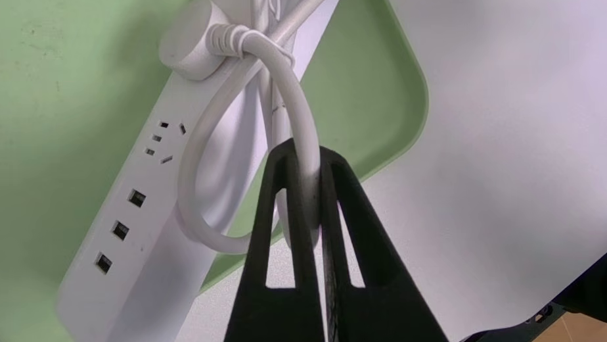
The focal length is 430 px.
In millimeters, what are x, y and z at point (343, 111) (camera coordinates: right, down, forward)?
(23, -35, 251)

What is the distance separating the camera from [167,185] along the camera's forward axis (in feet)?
0.576

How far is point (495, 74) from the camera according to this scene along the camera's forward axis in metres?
0.290

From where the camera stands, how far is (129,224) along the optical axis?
17.9 centimetres

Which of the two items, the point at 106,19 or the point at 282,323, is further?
the point at 106,19

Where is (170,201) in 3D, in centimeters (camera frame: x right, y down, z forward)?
(-5.5, 1.3, 17.2)

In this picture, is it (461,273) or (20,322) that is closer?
(20,322)

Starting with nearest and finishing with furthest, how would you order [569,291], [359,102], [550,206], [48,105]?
1. [48,105]
2. [359,102]
3. [550,206]
4. [569,291]

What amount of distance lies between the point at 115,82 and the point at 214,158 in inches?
2.89

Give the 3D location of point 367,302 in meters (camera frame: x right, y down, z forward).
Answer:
(0.014, 0.030, 0.096)

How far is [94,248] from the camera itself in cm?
18.6

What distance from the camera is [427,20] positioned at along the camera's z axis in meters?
0.270

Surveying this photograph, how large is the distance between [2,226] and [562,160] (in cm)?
35.4

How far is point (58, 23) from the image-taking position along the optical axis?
195 mm

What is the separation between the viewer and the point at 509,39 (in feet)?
0.961

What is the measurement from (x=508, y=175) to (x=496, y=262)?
0.061 meters

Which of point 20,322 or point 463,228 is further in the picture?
point 463,228

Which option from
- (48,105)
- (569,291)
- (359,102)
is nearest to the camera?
(48,105)

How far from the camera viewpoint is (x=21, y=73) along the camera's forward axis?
0.191 meters

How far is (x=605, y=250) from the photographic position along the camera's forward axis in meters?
0.338

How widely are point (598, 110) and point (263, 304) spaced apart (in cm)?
33.0

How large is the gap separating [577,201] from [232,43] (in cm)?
28.7

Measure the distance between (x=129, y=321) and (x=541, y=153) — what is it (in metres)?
0.286
